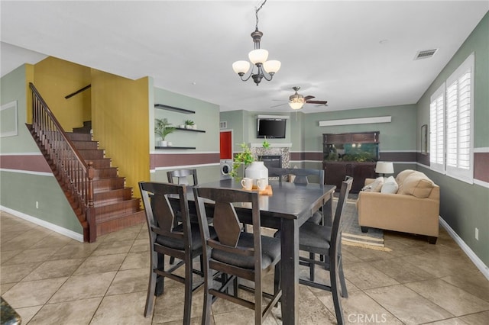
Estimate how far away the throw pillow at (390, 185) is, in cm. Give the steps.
Endpoints: (390, 176), (390, 193)
Physical size ≈ 26.9 cm
Size in pixels = 193 - 176 = 17 px
Focal length ≈ 240 px
Depth = focal length · physical size / size in pixels = 240 · 26.9 / 17 = 379.8 cm
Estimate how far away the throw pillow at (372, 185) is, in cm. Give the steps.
Endpoints: (361, 191), (384, 178)
Physical size ≈ 43.3 cm
Size in pixels = √((384 - 361)² + (191 - 178)²) = 26 px
Depth = focal length · physical size / size in pixels = 240 · 43.3 / 26 = 399.7 cm
